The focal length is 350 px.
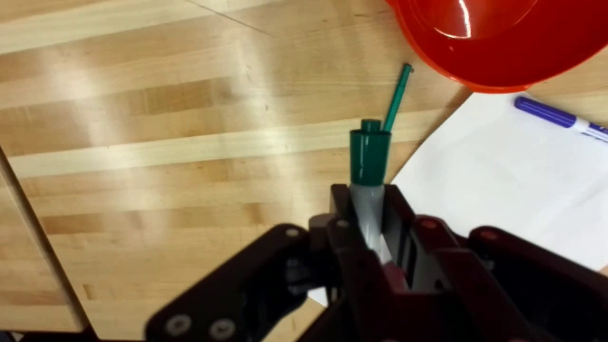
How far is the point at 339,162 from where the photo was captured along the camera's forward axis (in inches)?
13.14

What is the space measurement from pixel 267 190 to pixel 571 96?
278mm

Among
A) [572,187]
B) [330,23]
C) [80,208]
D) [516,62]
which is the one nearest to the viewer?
[516,62]

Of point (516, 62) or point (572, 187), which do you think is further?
point (572, 187)

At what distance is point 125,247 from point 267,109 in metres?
0.26

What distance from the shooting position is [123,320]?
487 mm

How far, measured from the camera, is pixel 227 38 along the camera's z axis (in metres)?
0.30

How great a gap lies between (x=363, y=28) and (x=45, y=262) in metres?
0.48

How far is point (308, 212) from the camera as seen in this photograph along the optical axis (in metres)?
0.36

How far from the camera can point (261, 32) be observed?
0.30 metres

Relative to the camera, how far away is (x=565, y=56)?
0.21 metres

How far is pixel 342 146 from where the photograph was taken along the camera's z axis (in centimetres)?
32.7

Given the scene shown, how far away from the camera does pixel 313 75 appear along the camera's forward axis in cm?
30.6

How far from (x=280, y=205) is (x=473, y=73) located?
0.22 metres

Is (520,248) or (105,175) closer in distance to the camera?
(520,248)

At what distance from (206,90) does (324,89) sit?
0.364ft

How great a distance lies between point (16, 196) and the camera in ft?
1.36

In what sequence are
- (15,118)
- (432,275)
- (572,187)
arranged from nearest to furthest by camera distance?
1. (432,275)
2. (572,187)
3. (15,118)

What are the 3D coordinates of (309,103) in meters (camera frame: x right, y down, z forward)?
(0.005, -0.062, 0.316)

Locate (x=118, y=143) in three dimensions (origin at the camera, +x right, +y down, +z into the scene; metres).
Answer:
(-0.195, -0.029, 0.364)

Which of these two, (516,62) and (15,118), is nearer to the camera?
(516,62)

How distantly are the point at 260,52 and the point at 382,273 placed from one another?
0.26 meters

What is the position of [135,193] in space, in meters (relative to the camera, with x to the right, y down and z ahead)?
(-0.189, 0.025, 0.389)
